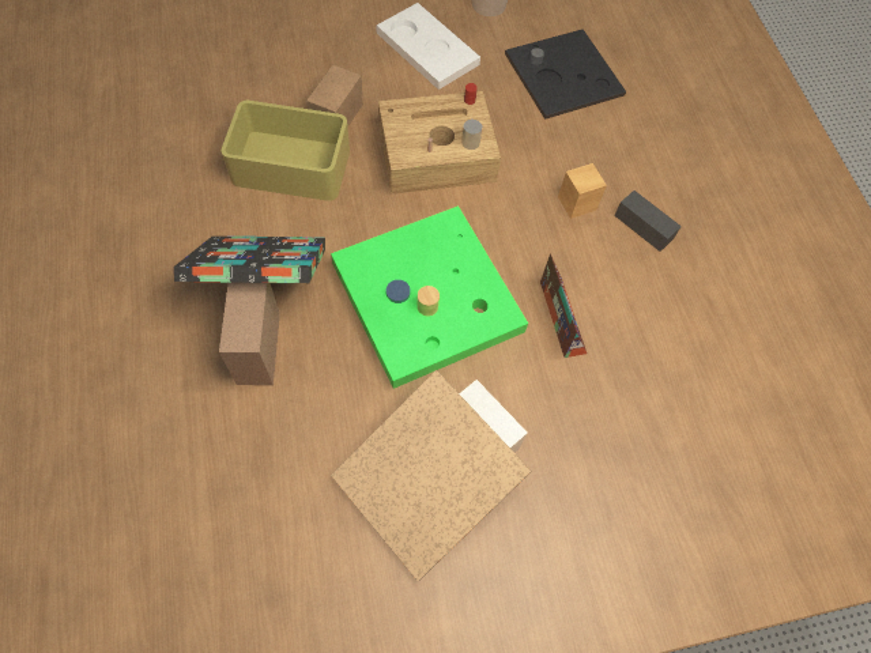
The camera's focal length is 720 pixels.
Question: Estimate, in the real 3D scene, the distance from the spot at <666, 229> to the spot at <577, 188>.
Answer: ~13 cm.

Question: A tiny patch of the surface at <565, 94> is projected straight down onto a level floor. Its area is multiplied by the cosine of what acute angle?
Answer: ~0°.

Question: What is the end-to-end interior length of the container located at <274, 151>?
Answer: ~14 cm.

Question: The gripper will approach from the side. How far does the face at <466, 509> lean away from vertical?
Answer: ~66°.

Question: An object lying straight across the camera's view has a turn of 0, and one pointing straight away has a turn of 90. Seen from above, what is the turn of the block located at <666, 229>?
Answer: ~46°.

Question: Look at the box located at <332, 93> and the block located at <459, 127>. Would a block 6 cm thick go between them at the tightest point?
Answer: Nope.

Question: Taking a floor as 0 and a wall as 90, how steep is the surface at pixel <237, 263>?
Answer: ~43°.

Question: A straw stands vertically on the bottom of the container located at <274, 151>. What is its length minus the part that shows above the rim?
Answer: ~5 cm.

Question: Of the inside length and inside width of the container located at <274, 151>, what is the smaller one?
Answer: ~9 cm.

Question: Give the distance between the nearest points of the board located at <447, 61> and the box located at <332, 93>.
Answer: ~10 cm.

